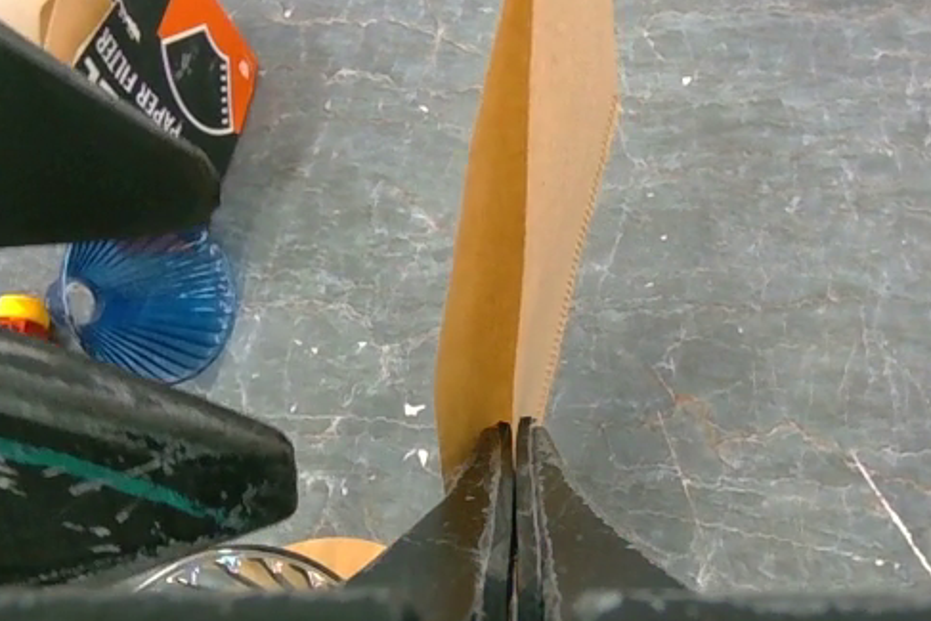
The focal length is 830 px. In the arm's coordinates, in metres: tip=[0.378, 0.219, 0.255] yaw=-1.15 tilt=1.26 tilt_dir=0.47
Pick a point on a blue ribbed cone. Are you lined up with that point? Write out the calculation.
Blue ribbed cone: pixel (155, 285)
Where the gripper would land if lowered straight down: (516, 443)
Error right in the picture ≈ -0.237 m
Error up in the picture ≈ 0.156 m
Picture right, in the arm's axes = (cos(yaw), sin(yaw)) = (cos(-1.15), sin(-1.15)) = (0.408, -0.913)
Picture up, in the arm's axes = (-sin(yaw), cos(yaw)) = (0.913, 0.408)
Move = error right × picture right + error up × picture up = -0.237 × (0.408, -0.913) + 0.156 × (0.913, 0.408) = (0.046, 0.280) m
New position = tip + move = (0.378, 0.219) + (0.046, 0.280) = (0.424, 0.499) m
Length of the move = √(0.046² + 0.280²) = 0.284 m
Lined up (within 0.02 m)? 0.284 ≥ 0.02, so no
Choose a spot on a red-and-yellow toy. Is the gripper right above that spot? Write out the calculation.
Red-and-yellow toy: pixel (25, 304)
Where the gripper would land if lowered straight down: (516, 443)
Error right in the picture ≈ -0.306 m
Error up in the picture ≈ 0.146 m
Picture right, in the arm's axes = (cos(yaw), sin(yaw)) = (cos(-1.15), sin(-1.15)) = (0.408, -0.913)
Picture up, in the arm's axes = (-sin(yaw), cos(yaw)) = (0.913, 0.408)
Move = error right × picture right + error up × picture up = -0.306 × (0.408, -0.913) + 0.146 × (0.913, 0.408) = (0.008, 0.339) m
New position = tip + move = (0.378, 0.219) + (0.008, 0.339) = (0.386, 0.558) m
Length of the move = √(0.008² + 0.339²) = 0.339 m
Lined up (within 0.02 m)? 0.339 ≥ 0.02, so no
